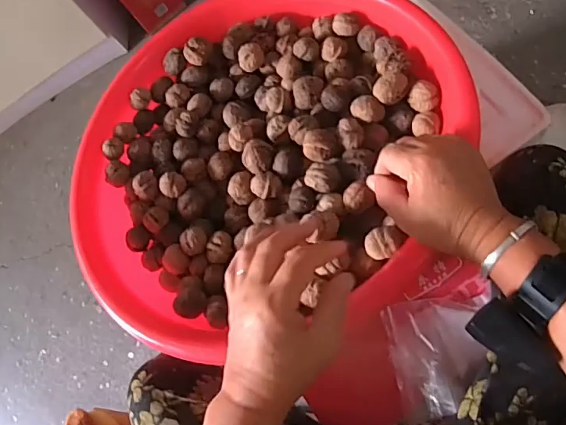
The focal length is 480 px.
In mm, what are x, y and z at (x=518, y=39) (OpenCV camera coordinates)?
(528, -429, 989)

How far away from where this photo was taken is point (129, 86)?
632 millimetres

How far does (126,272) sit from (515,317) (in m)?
0.421

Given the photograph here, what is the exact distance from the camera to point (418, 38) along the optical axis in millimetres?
518

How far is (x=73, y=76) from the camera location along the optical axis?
1386 mm

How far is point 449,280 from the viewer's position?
528 millimetres

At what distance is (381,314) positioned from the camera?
51.8 cm

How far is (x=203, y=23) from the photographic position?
0.645 m

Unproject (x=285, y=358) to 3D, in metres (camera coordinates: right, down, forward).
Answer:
(0.000, 0.103, 0.330)

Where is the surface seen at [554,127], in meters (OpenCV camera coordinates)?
(0.453, -0.161, 0.725)

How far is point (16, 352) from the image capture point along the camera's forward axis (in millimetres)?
1188

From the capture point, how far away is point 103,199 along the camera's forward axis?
0.596 metres

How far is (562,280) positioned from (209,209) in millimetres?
413

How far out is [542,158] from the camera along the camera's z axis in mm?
418
